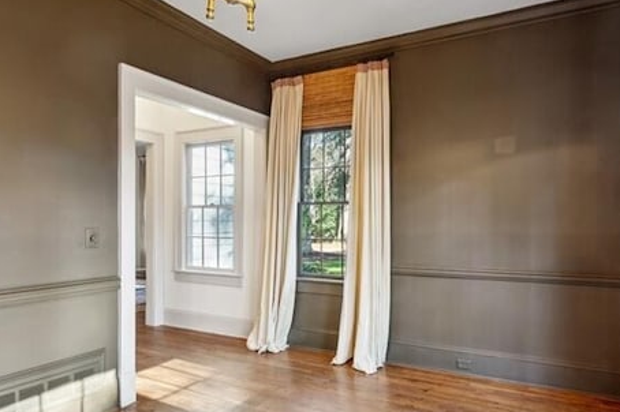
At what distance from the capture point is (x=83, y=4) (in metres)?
3.06

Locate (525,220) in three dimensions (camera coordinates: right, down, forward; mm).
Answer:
(1751, 118, 3455)

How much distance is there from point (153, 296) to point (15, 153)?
134 inches

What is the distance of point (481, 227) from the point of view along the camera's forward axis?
11.9 ft

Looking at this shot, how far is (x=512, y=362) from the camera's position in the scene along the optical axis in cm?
343

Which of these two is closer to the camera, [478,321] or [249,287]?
[478,321]

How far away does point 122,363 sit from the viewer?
3.12m

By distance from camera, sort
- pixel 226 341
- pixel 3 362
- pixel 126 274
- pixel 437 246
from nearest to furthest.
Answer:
pixel 3 362
pixel 126 274
pixel 437 246
pixel 226 341

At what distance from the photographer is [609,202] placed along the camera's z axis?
10.3 feet

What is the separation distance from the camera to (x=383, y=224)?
3949 millimetres

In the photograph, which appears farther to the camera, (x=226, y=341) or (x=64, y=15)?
(x=226, y=341)

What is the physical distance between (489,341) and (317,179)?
2.30 m

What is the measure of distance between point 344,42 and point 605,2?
2126 millimetres

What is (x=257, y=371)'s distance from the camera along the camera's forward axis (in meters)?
3.81

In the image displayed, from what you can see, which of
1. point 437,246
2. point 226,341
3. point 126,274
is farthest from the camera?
point 226,341

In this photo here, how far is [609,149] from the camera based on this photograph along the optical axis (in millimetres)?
3161

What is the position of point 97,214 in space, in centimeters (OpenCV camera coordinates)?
(-143, 7, 305)

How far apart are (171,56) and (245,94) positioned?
0.95 meters

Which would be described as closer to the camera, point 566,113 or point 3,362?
point 3,362

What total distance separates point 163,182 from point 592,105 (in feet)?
15.8

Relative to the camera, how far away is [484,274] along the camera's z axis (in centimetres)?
360

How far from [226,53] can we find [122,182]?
5.67 ft

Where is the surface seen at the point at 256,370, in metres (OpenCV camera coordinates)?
(-0.48, 1.47, 3.85)
